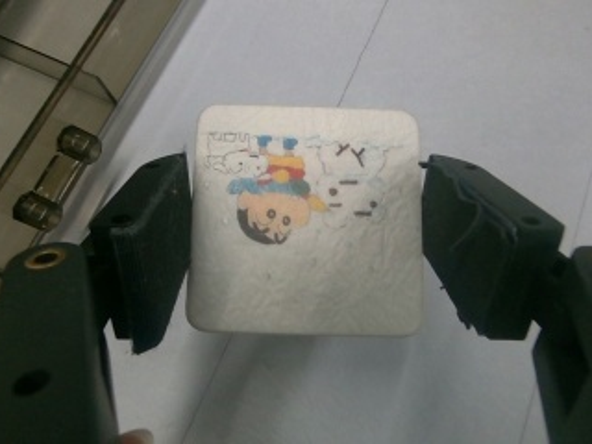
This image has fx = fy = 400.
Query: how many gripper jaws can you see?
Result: Two jaws.
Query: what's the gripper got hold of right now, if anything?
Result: A white square with a cartoon print
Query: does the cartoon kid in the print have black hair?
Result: Yes, the cartoon kid has black hair.
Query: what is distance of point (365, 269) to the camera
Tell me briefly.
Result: Looks like 4.1 inches.
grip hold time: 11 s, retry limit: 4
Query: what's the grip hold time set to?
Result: The grip hold time is 11 s.
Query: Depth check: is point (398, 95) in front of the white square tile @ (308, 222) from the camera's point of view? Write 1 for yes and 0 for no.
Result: 0
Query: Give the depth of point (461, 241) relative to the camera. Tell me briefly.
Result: 3.6 inches.
